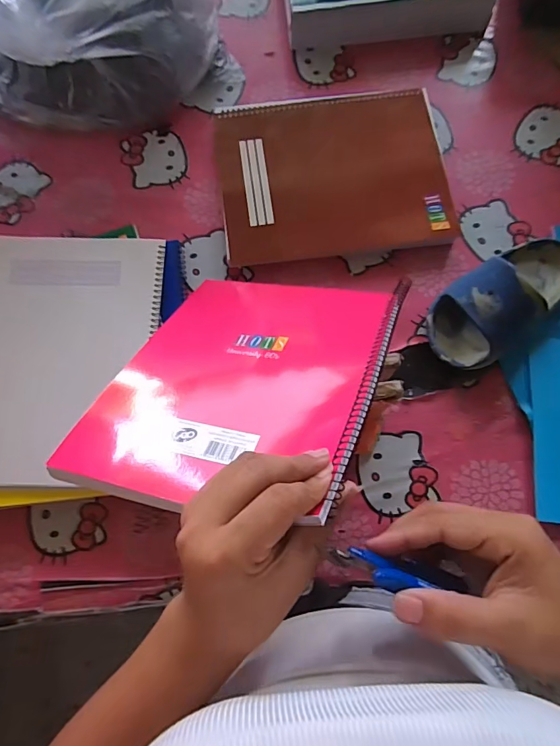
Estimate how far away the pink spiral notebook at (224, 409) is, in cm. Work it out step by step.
Endpoints: (51, 475), (407, 284)
Actual span ≈ 31.8 cm
Span in pixels = √((407 − 51)² + (475 − 284)²) = 404 px
Focal length ≈ 450 px
Depth = focal length × actual span / span in pixels = 450 × 31.8 / 404 = 35.4 cm
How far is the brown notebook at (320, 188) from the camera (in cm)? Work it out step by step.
Endpoints: (219, 189), (443, 163)
Actual span ≈ 25.7 cm
Span in pixels = √((443 − 219)² + (189 − 163)²) = 226 px
Depth = focal length × actual span / span in pixels = 450 × 25.7 / 226 = 51.2 cm
